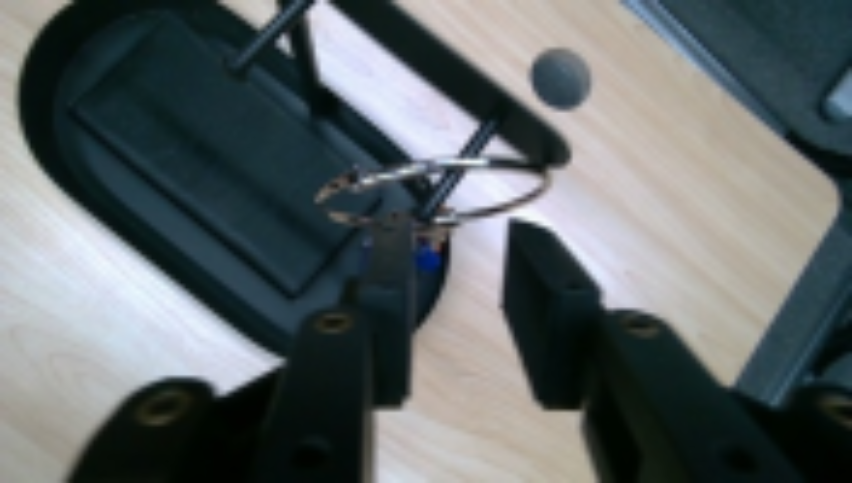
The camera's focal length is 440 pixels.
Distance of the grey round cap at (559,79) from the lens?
That's 13.1 inches.
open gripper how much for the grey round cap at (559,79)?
About 1.9 inches, judging by the image.
